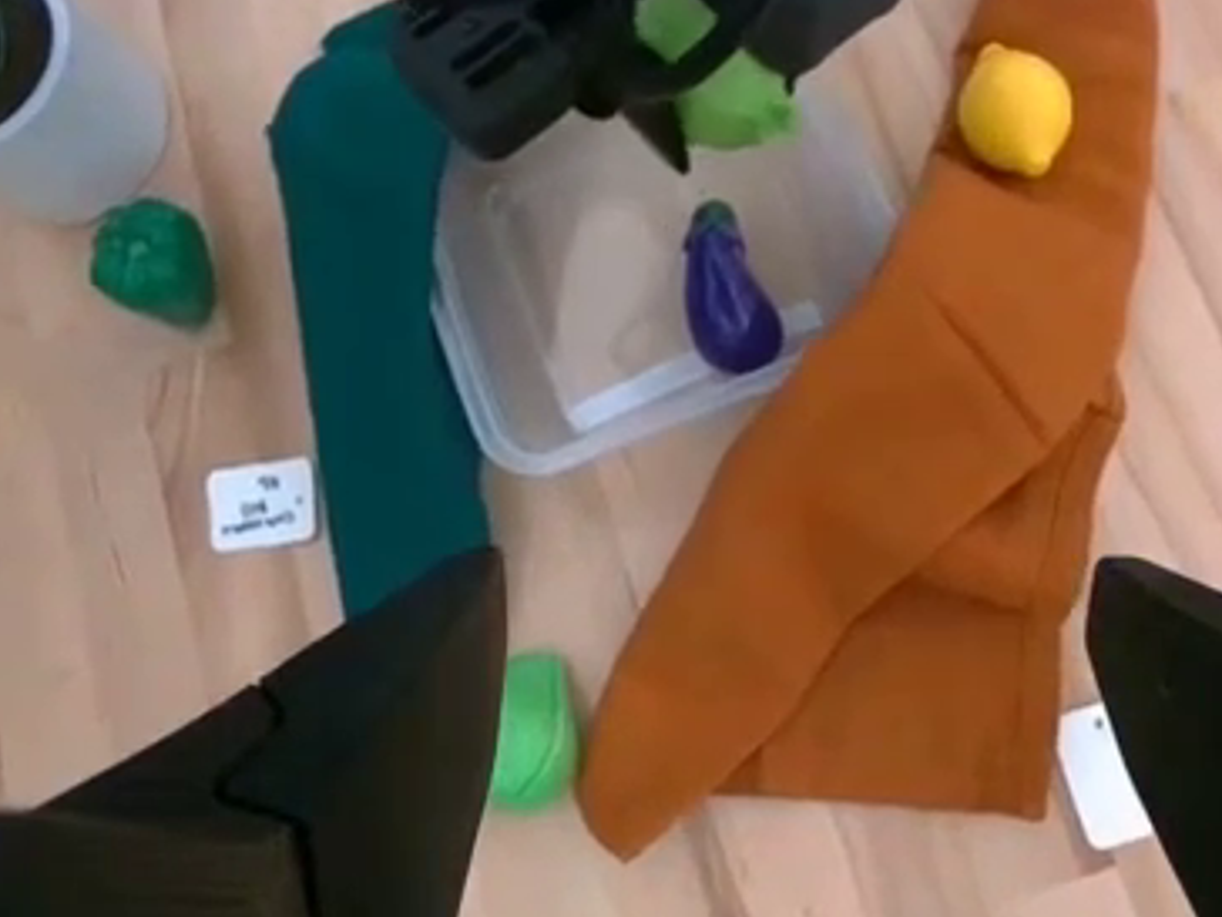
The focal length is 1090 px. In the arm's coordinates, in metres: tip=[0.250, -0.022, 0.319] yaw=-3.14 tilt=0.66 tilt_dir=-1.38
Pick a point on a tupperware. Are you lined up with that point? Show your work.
Tupperware: at (632, 307)
Spot straight below the gripper: (832, 703)
Error right in the image ≈ -0.080 m
Error up in the image ≈ 0.164 m
Image right, in the arm's axes = (cos(yaw), sin(yaw)) = (cos(-3.14), sin(-3.14)) = (-1.000, -0.002)
Image up, in the arm's axes = (-sin(yaw), cos(yaw)) = (0.002, -1.000)
Move = error right × image right + error up × image up = -0.080 × (-1.000, -0.002) + 0.164 × (0.002, -1.000) = (0.080, -0.164) m
New position = tip + move = (0.250, -0.022) + (0.080, -0.164) = (0.330, -0.186) m
Length of the move = √(0.080² + (-0.164)²) = 0.182 m
Lined up (within 0.02 m)? 0.182 ≥ 0.02, so no
